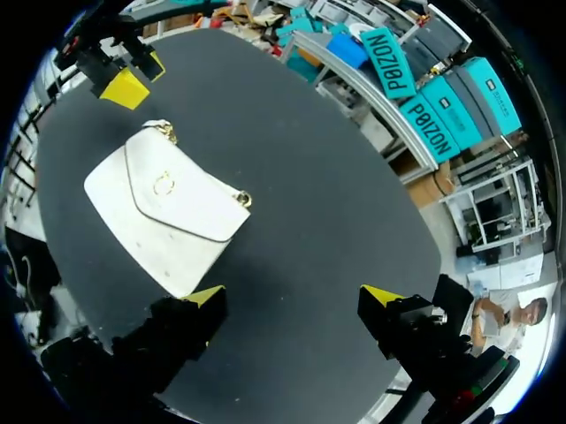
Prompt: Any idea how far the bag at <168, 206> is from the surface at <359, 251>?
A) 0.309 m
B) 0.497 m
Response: A)

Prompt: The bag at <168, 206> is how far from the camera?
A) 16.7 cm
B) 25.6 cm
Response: A)

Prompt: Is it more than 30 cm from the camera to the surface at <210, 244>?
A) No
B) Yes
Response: A)

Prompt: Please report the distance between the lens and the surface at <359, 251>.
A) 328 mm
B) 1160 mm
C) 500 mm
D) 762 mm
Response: A)

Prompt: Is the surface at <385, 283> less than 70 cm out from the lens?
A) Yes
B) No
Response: A)

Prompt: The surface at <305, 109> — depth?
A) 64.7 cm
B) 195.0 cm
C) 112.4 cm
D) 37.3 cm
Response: D)

